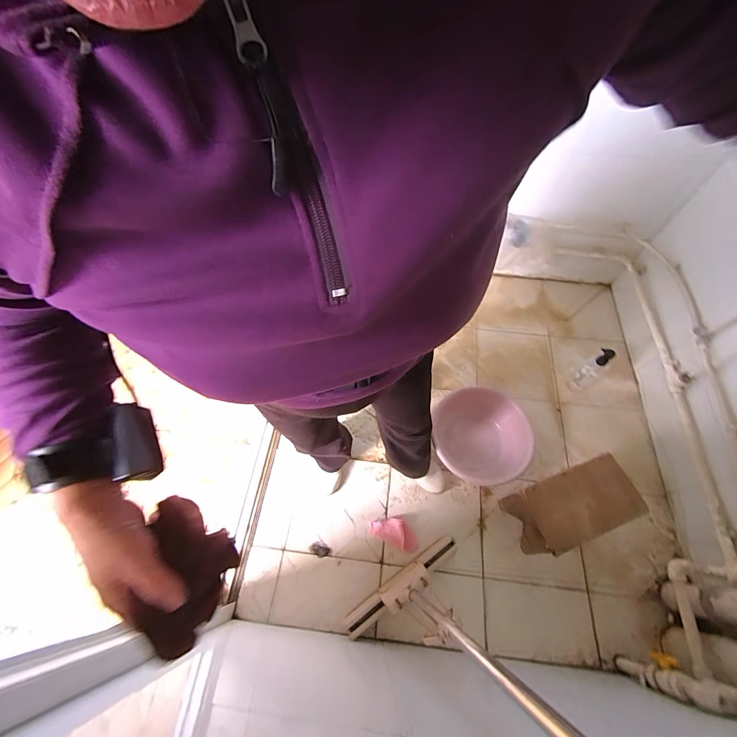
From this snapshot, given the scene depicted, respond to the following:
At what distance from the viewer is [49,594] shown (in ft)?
3.495

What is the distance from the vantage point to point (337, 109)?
0.476 feet

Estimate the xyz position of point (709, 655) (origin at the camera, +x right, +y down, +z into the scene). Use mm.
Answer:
(839, 705, 846)

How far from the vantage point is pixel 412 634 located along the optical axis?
0.947 meters

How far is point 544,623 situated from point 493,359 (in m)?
0.872

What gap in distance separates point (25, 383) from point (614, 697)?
1.325 metres

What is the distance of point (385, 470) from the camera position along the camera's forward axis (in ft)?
3.903

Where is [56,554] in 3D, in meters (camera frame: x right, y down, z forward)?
(-1.034, 0.617, 1.139)

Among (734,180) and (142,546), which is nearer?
(142,546)

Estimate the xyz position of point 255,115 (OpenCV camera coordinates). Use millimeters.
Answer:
(-47, -105, 142)

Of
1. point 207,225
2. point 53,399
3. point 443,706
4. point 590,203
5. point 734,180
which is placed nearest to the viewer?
point 207,225

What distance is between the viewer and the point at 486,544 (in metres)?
1.082

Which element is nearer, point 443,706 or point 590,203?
point 443,706

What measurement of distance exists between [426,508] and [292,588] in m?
0.465

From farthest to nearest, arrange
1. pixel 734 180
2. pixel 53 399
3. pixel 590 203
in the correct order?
1. pixel 590 203
2. pixel 734 180
3. pixel 53 399

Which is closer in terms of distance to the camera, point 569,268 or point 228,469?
point 228,469

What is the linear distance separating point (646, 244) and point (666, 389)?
1.839 ft

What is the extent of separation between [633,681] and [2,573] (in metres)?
1.812

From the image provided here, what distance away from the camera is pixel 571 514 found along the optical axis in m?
0.937

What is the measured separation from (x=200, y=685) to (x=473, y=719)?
0.705 meters

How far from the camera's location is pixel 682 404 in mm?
1107

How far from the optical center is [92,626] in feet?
3.483

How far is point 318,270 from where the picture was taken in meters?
0.186
